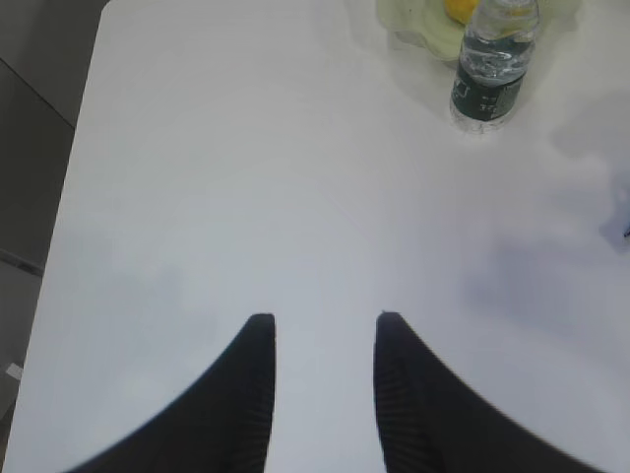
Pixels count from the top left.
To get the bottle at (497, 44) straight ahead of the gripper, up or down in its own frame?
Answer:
up
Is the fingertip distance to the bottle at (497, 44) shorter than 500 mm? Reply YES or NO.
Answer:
YES
